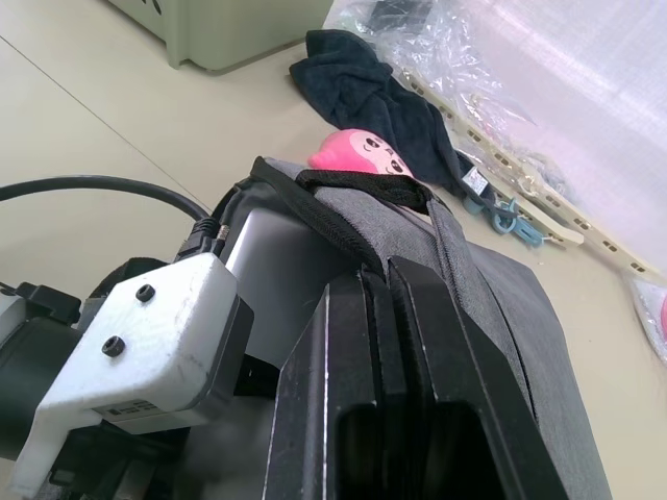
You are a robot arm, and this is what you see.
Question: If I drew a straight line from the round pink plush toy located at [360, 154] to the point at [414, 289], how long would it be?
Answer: Approximately 0.295 m.

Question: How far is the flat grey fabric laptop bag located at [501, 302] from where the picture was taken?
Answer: Approximately 0.135 m.

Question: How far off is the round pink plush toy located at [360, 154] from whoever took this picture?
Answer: Approximately 0.355 m.

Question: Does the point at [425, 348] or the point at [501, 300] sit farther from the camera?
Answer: The point at [501, 300].

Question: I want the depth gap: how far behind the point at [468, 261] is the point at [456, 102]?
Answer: Approximately 0.364 m.

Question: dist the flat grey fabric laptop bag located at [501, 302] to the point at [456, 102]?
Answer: Approximately 0.417 m.

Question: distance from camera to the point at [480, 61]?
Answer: Approximately 0.543 m.

